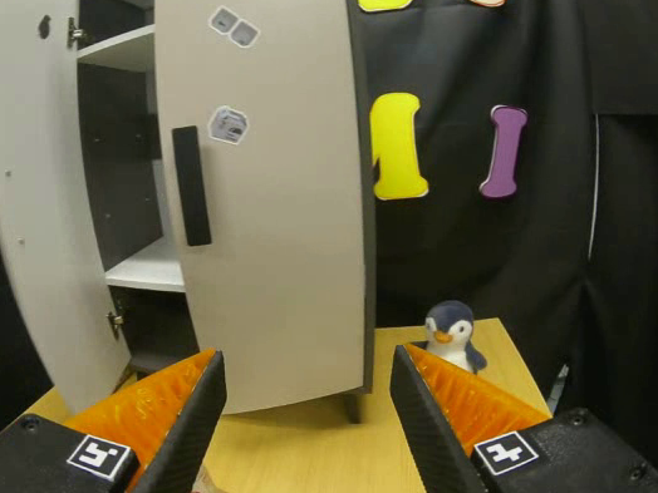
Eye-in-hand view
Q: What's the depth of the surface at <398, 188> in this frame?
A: Approximately 41.0 inches.
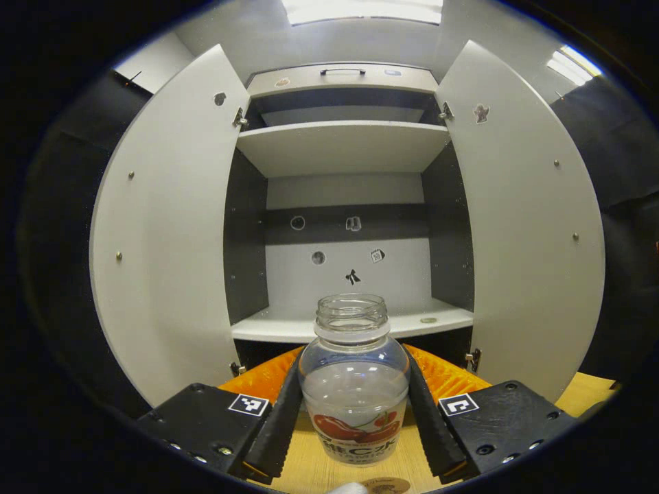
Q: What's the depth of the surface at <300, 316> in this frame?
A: Approximately 19.2 inches.
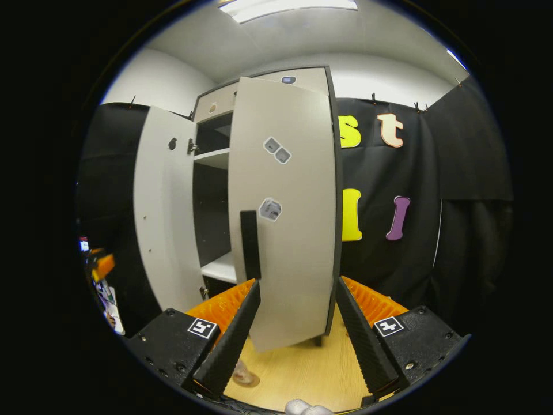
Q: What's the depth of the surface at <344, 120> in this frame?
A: Approximately 35.8 inches.
